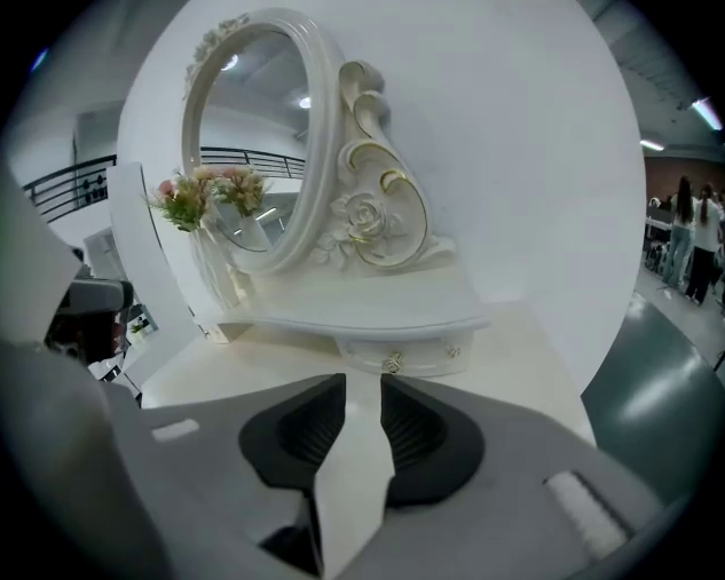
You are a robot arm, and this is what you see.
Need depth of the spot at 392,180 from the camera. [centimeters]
About 20.7 cm from the camera.
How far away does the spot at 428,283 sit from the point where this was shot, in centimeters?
The camera is 22.7 cm from the spot at 428,283.
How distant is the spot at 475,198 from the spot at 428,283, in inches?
I get 5.6 in.
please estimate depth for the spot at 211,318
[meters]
0.380 m from the camera.
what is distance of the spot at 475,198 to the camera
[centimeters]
20.4 cm.
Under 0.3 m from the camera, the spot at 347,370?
Yes.
